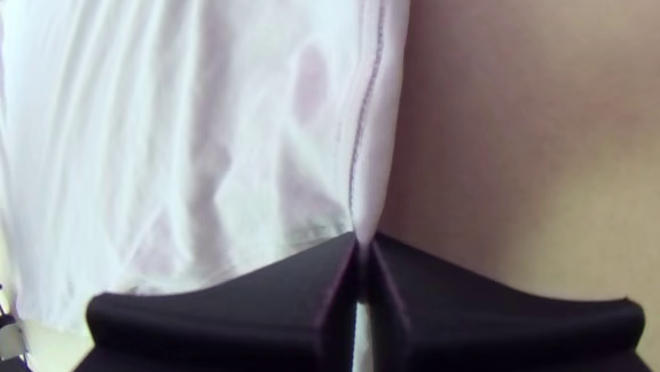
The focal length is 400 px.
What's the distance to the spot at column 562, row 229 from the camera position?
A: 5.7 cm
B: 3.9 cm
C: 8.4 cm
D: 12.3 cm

D

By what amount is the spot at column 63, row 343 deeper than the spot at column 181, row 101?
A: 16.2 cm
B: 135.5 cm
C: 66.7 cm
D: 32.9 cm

A

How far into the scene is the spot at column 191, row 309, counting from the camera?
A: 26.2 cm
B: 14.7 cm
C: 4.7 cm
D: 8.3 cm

C

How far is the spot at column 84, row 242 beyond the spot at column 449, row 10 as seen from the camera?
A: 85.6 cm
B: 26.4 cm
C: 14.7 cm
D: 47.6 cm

C

